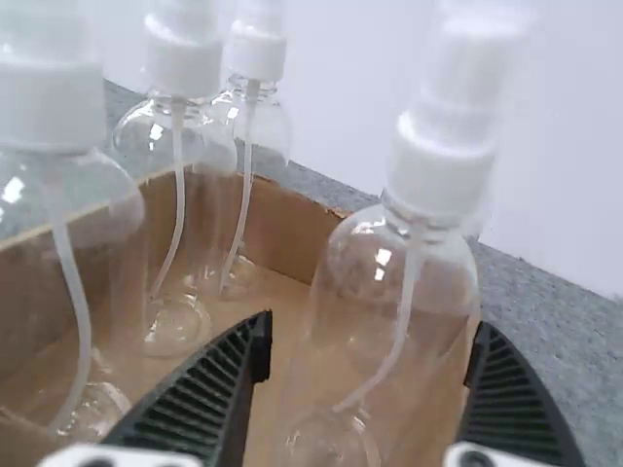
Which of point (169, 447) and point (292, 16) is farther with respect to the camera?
point (292, 16)

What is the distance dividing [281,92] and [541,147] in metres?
0.21

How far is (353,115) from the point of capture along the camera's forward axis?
0.37m

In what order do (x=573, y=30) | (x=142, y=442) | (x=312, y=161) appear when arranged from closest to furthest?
1. (x=142, y=442)
2. (x=573, y=30)
3. (x=312, y=161)

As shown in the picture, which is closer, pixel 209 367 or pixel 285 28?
pixel 209 367

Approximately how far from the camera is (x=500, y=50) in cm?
30.3

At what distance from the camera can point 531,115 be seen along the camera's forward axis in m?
0.31

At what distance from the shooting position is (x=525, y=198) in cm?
32.9

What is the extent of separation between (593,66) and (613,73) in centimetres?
1.3

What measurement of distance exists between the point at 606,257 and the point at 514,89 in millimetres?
136

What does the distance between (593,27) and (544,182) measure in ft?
0.34

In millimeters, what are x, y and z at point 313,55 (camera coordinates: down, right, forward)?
(-146, 5, 368)

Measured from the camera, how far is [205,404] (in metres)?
0.09

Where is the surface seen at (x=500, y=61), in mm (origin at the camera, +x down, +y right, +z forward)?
(-117, 133, 306)

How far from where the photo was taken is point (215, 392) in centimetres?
9.4

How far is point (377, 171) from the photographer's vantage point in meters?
0.38

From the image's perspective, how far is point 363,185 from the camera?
1.272ft

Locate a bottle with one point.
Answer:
[399, 293]
